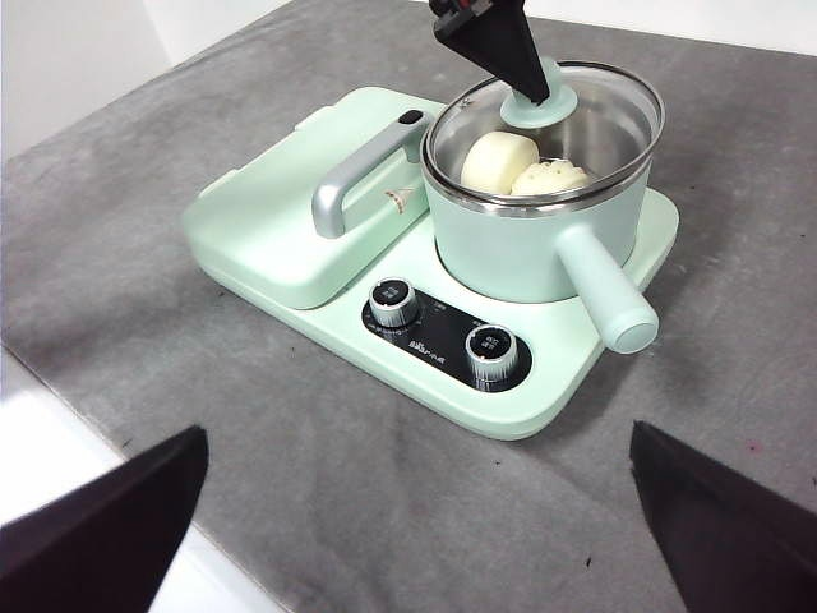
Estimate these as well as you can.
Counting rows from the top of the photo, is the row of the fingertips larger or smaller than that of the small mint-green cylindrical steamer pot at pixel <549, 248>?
larger
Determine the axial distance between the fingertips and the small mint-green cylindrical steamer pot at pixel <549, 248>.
approximately 24.9 cm
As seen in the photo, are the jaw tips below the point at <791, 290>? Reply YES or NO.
YES
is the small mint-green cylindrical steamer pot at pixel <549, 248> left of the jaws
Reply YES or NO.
NO
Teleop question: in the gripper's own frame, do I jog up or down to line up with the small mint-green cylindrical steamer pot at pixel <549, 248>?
down
